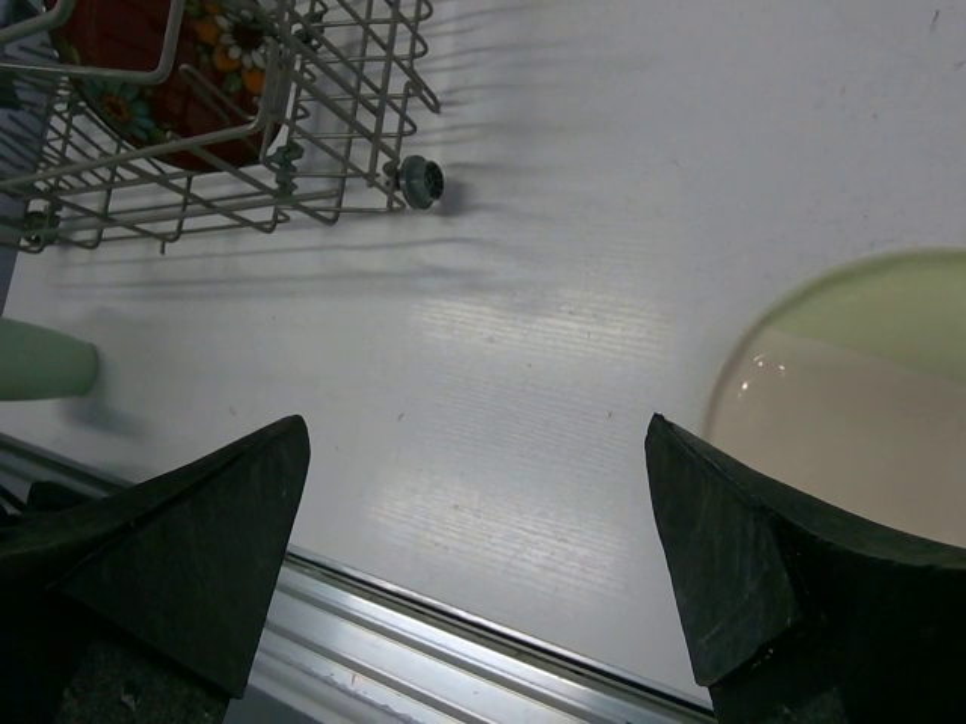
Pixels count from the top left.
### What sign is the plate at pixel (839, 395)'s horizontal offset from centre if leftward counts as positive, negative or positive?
Negative

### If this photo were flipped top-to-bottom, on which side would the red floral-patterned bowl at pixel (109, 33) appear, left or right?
Left

